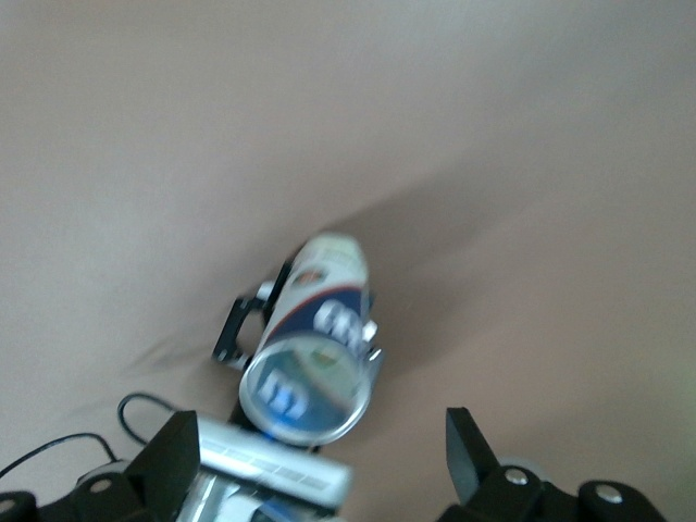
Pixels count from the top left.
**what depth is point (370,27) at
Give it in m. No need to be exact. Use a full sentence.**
Measured from the camera, point (370,27) is 0.36 metres away.

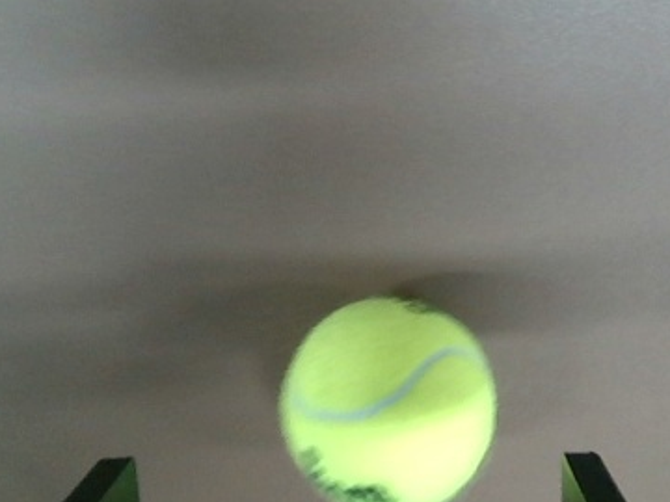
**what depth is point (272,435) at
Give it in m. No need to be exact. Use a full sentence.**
Measured from the camera, point (272,435) is 0.28 metres away.

